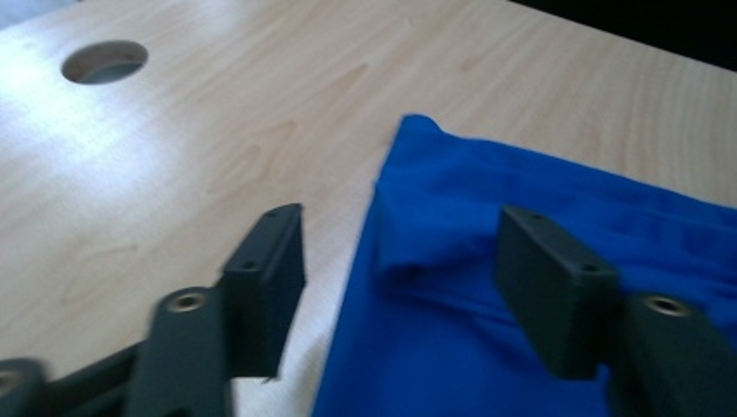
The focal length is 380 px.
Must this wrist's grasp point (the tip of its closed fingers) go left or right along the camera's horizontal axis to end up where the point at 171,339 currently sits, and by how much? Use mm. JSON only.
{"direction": "left", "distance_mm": 40}

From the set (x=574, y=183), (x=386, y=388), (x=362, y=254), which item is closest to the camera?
(x=386, y=388)

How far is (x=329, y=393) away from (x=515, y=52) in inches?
9.80

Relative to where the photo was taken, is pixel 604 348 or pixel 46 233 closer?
pixel 604 348

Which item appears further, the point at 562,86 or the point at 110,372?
the point at 562,86

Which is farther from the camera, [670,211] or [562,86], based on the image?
[562,86]

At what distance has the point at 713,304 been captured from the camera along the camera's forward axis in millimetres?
146

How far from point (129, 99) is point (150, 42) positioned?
0.202 feet

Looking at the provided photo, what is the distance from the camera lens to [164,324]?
0.06 m

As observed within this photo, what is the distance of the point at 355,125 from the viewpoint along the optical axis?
21.0cm

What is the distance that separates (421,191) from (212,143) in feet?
0.37

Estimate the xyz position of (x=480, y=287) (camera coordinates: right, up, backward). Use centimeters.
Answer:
(4.2, -3.0, -14.3)

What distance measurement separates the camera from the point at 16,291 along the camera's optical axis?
0.14 meters

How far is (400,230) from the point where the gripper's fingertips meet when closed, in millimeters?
41

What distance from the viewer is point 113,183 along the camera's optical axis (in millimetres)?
179

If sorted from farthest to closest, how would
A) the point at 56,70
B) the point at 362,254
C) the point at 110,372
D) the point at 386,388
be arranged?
the point at 56,70 → the point at 362,254 → the point at 386,388 → the point at 110,372

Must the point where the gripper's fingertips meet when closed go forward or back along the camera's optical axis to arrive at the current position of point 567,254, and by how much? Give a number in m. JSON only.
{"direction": "back", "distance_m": 0.038}

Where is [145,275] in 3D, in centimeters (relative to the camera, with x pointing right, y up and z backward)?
(-9.0, -2.7, -15.1)

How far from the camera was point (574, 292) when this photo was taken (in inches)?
2.74

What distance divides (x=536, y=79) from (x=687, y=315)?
0.22m

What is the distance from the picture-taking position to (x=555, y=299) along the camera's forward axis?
7.5cm

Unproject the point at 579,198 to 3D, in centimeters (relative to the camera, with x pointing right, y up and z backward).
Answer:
(10.0, 0.5, -17.7)

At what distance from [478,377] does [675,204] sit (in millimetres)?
133

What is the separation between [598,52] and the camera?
26.8 cm

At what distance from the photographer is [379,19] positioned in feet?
0.93

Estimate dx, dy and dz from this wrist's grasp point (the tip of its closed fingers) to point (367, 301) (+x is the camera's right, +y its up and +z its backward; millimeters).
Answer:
(-10, -28, -31)

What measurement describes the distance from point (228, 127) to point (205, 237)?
7.1cm
